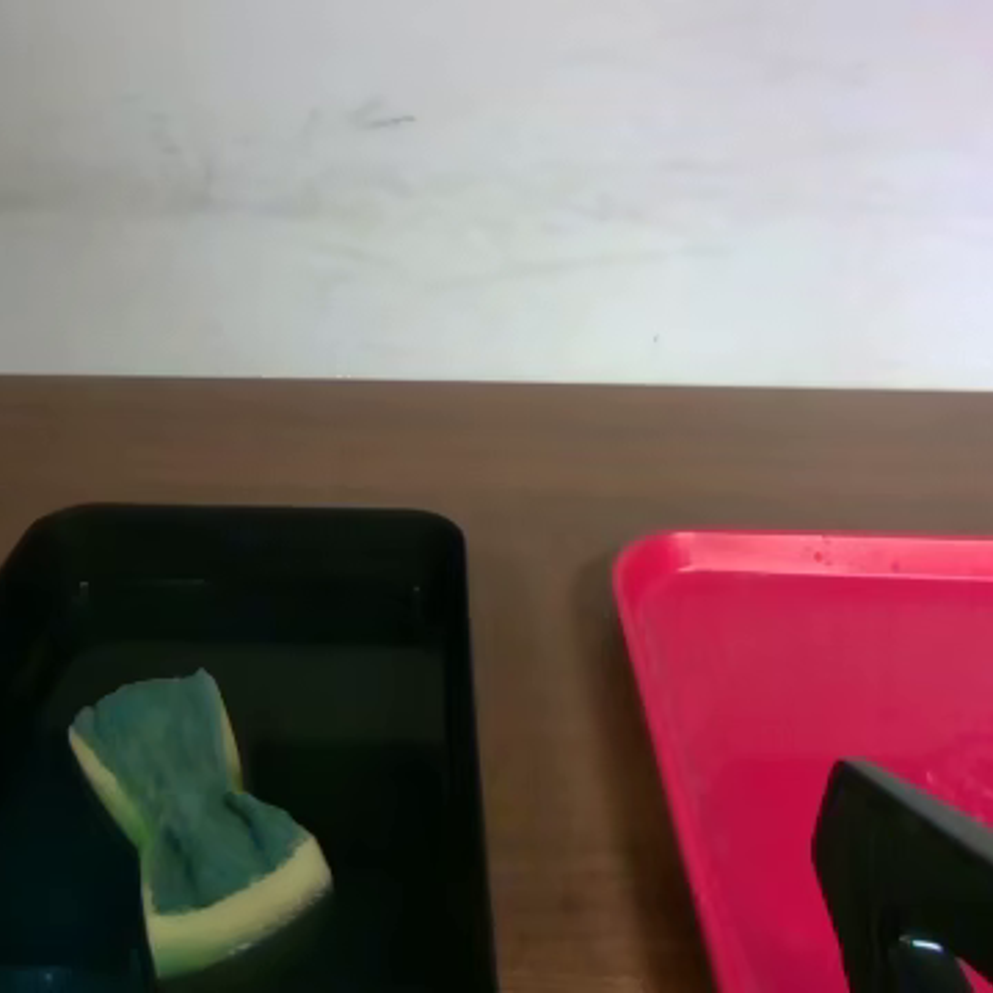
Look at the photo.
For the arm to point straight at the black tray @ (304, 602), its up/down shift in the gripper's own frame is 144 mm down.
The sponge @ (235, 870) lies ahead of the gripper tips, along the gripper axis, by 105 mm.
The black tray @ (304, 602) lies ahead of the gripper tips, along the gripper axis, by 265 mm.
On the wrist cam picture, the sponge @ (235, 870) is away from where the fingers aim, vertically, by 129 mm down.
